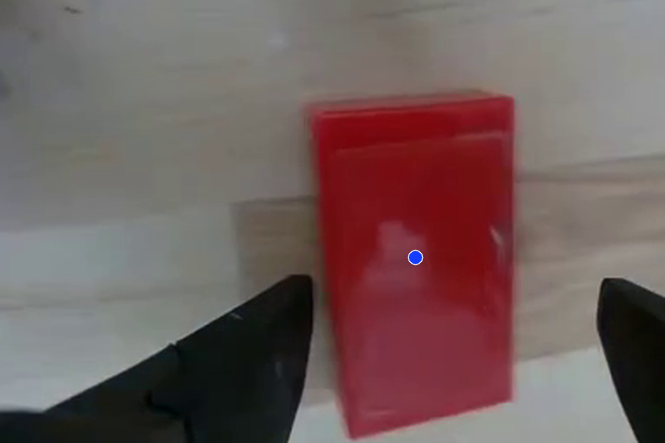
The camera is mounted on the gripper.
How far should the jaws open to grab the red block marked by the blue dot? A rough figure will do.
approx. 3 cm
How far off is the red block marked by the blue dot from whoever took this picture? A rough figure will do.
approx. 9 cm
